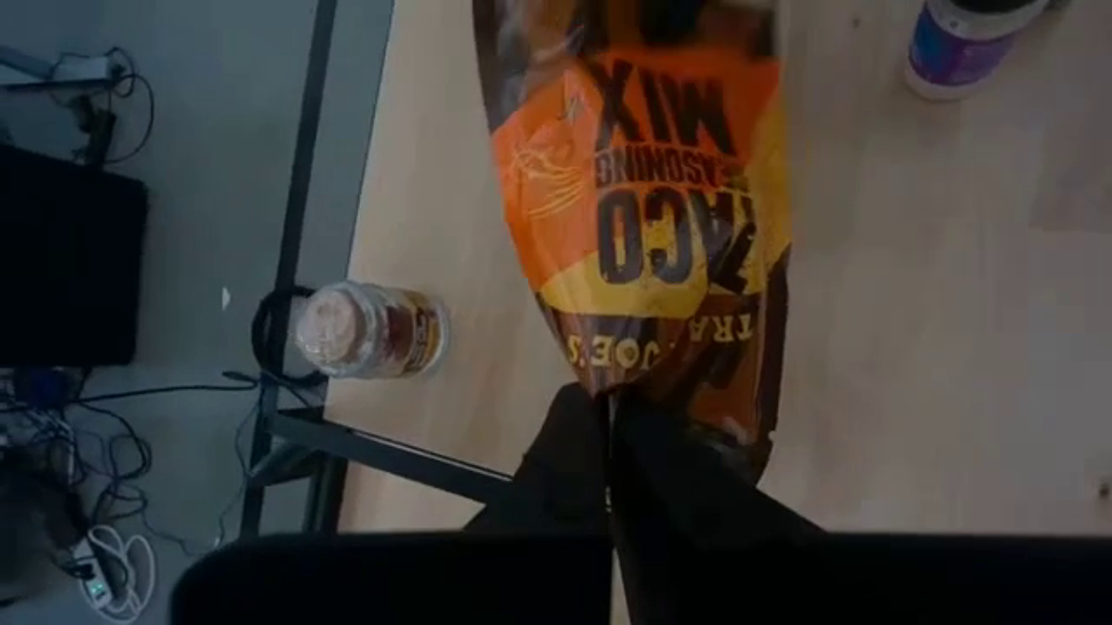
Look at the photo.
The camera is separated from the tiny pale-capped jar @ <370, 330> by 22 centimetres.
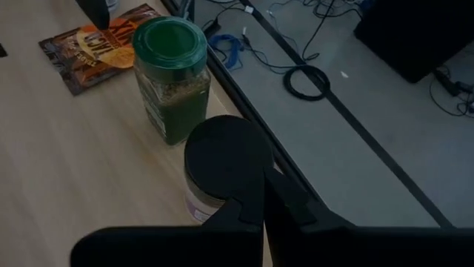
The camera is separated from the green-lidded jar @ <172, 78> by 15 centimetres.
